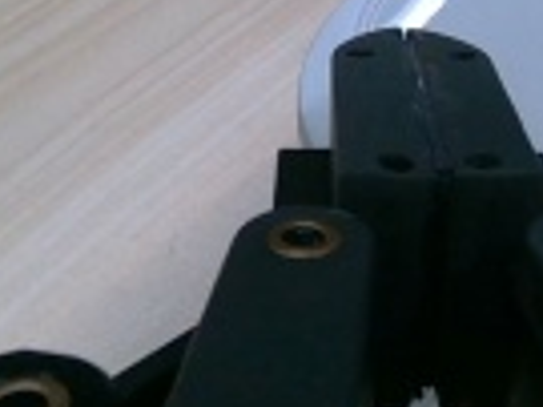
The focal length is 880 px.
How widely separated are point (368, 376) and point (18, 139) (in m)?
0.203

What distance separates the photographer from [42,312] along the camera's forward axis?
0.229m

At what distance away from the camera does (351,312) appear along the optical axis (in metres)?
0.068

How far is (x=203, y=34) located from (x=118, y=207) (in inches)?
2.56

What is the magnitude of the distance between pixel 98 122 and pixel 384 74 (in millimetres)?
168

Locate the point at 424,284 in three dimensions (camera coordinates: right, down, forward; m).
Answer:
(0.016, 0.008, 0.089)

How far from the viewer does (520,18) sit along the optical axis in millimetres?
119

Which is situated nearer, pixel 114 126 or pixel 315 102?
pixel 315 102

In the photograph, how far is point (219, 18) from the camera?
27.8 cm

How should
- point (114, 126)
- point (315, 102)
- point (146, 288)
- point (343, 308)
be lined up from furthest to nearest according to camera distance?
point (114, 126)
point (146, 288)
point (315, 102)
point (343, 308)

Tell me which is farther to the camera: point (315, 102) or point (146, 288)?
point (146, 288)

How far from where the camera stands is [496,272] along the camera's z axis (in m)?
0.084

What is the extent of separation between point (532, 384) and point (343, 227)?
0.023 metres

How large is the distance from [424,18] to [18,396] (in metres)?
0.078

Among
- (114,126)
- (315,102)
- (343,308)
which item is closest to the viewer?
(343,308)

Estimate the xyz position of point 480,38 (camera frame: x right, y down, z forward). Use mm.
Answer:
(29, -23, 118)

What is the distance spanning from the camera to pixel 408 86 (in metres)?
0.100

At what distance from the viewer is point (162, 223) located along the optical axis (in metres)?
0.241

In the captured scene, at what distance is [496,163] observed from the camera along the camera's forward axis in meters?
0.084

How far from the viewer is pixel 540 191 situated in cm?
8.2

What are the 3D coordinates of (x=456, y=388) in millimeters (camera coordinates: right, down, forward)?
(19, 19, 91)
